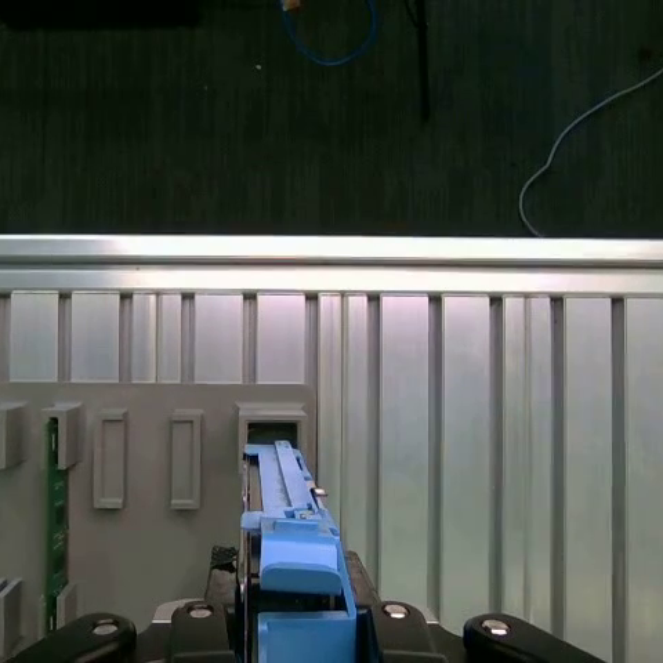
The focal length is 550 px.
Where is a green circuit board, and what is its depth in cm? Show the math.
Position in the image: (55, 477)
Edges: (56, 419), (57, 598)
Span in pixels = sqrt((57 - 56)**2 + (598 - 419)**2) = 179 px
Physical span ~ 10.7 cm
Distance = focal length * physical span / span in pixels = 550 * 10.7 / 179 = 32.9 cm
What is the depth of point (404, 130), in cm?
116.6
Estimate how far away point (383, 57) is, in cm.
116.7
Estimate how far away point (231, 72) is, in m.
1.165
